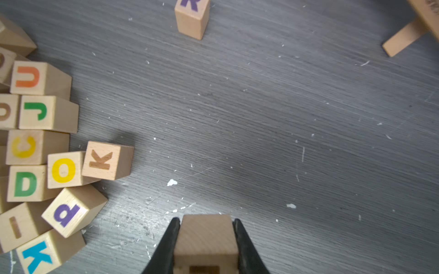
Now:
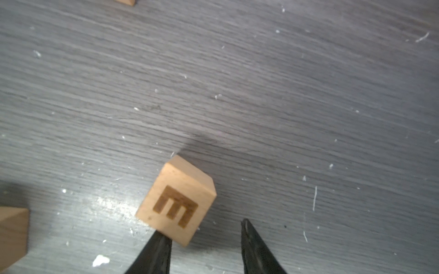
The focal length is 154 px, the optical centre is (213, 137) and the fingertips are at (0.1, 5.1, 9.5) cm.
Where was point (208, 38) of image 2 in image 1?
[240, 58]
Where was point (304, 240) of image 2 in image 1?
[296, 180]
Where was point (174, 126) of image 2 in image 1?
[220, 105]
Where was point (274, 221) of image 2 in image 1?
[278, 166]
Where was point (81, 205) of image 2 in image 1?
[163, 147]
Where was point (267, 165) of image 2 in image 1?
[273, 131]
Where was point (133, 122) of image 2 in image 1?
[196, 102]
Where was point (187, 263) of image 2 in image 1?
[223, 188]
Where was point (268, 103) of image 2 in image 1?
[274, 95]
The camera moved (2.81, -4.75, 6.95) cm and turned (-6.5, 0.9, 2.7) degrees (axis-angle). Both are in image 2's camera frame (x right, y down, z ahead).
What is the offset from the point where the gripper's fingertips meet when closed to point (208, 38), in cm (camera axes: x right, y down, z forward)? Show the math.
Same point in image 1: (240, 58)
Lens distortion: small
Without the rotation = (240, 58) rotated by (6.5, -0.9, -2.7) degrees = (235, 33)
Disparity in x = 235 - 208 = 27 px
Pixels from centre = 235 - 213 = 22 px
Depth = (focal length * move right - pixels from centre * move ahead) / disparity = (154 * 2.81 - 22 * 6.95) / 27 = (432.74 - 152.9) / 27 = 279.84 / 27 = 10.4 cm
Right of the camera ~ -0.4 cm
Down from the camera ~ -6.3 cm
From the fingertips = (right, down, depth) - fingertips = (-0.4, -6.3, 10.4) - (0.1, 5.1, 9.5) = (-0.5, -11.4, 0.9) cm
Between the fingers? no
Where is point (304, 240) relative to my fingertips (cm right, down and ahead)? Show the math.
Same point in image 1: (296, 180)
Lens distortion: small
Without the rotation = (296, 180) rotated by (6.5, -0.9, -2.7) degrees = (293, 158)
Disparity in y = 158 - 240 = -82 px
Pixels from centre = 158 - 137 = 21 px
Depth = (focal length * move down - pixels from centre * move ahead) / disparity = (154 * (-4.75) - 21 * 6.95) / (-82) = (-731.5 - 145.95) / (-82) = -877.45 / (-82) = 10.7 cm
Right of the camera ~ 6.3 cm
Down from the camera ~ 6.7 cm
From the fingertips = (right, down, depth) - fingertips = (6.3, 6.7, 10.7) - (0.1, 5.1, 9.5) = (6.2, 1.6, 1.2) cm
Between the fingers? no
